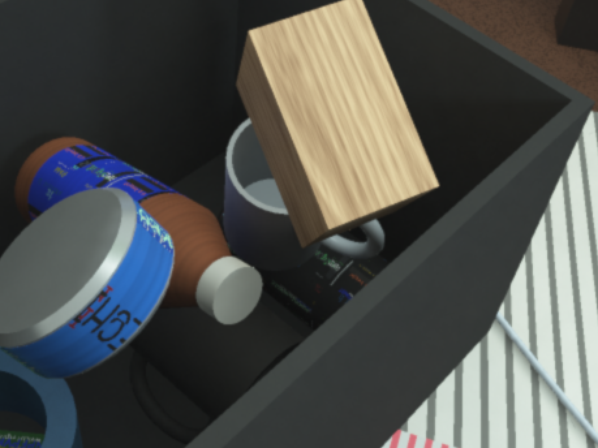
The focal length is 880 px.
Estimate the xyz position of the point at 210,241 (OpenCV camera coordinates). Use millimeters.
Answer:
(-43, 9, 436)

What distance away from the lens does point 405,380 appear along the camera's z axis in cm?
48.8

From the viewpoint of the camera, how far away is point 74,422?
491mm

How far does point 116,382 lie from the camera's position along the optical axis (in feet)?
1.850

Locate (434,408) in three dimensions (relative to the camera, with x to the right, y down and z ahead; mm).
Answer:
(89, 121, 574)

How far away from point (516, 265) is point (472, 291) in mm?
75

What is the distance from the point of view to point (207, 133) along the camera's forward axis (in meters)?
0.669

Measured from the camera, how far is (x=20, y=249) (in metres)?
0.412

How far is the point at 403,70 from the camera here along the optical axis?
525mm

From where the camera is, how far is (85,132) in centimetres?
56.1

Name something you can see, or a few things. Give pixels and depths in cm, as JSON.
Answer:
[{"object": "can", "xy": [77, 284], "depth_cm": 36.6}, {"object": "block", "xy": [331, 120], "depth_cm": 39.4}]

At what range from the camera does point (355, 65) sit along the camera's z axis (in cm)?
39.9
